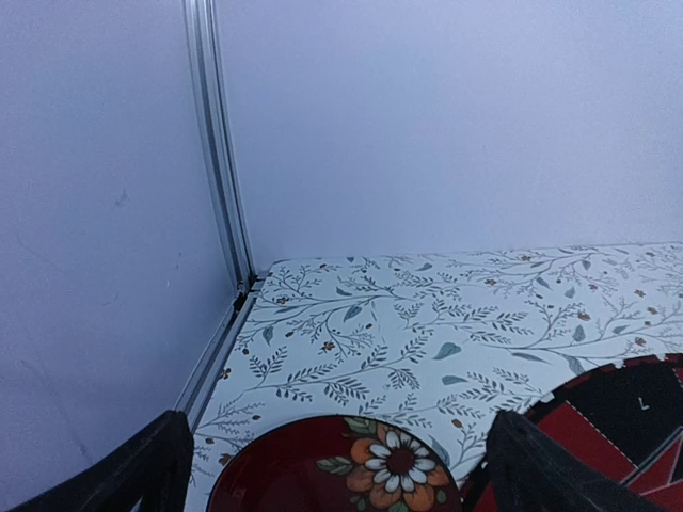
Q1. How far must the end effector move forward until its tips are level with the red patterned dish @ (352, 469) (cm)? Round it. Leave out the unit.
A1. 7

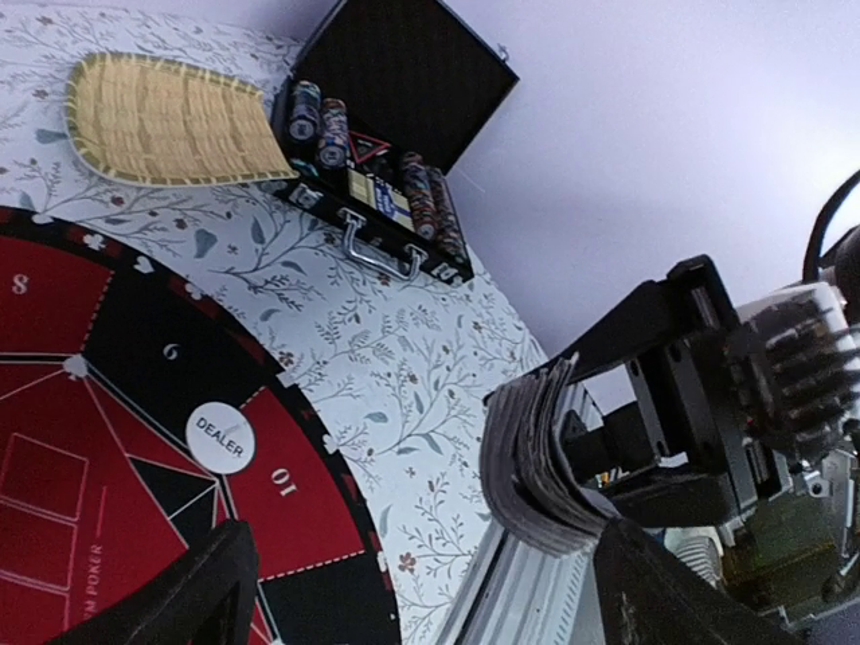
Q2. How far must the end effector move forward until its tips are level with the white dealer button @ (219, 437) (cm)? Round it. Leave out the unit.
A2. 14

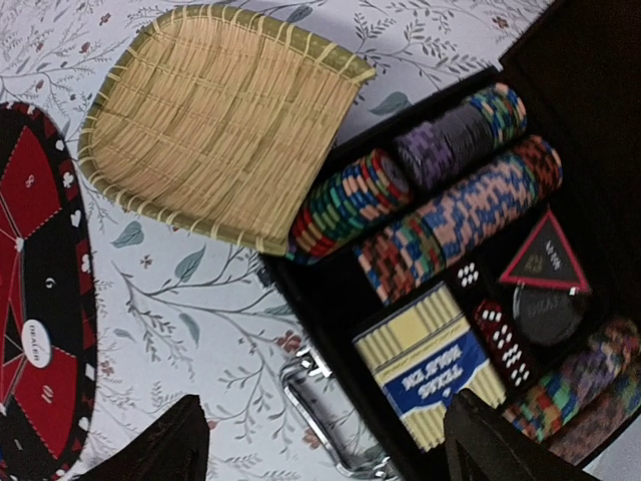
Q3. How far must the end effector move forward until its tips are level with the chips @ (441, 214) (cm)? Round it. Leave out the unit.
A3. 11

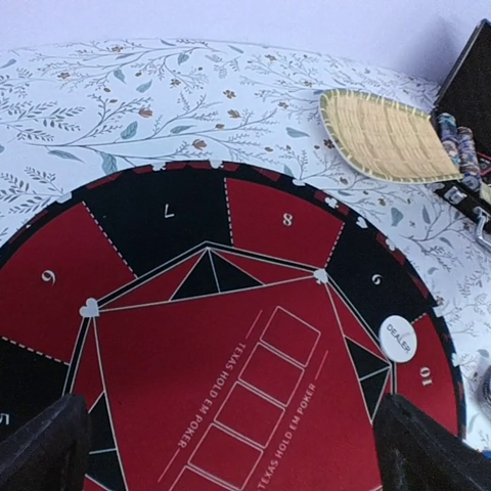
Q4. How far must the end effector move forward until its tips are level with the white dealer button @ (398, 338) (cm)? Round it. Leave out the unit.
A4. 17

